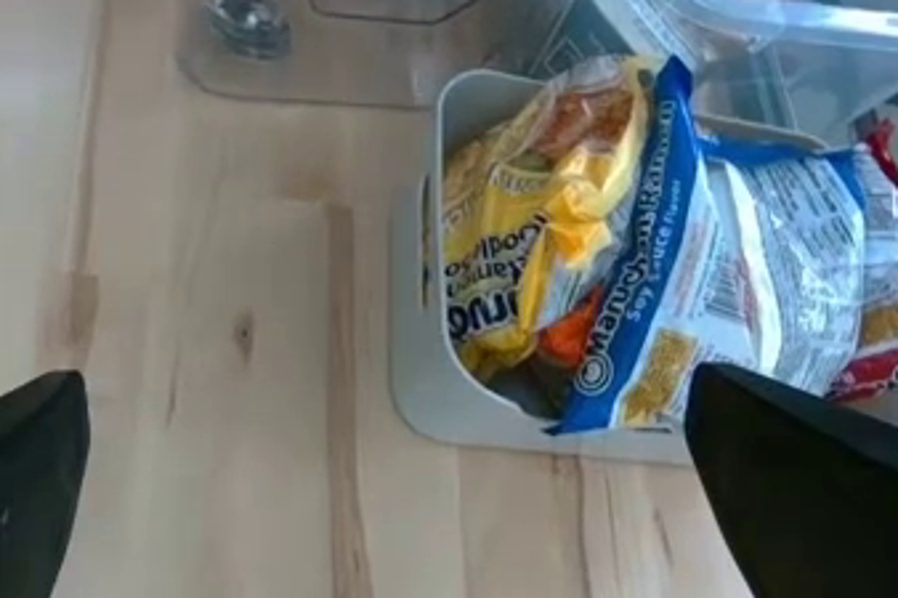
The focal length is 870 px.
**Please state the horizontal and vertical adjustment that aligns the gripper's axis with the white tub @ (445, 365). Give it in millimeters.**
Right by 31 millimeters, down by 85 millimeters

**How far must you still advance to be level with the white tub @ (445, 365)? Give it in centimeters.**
18.2 centimeters

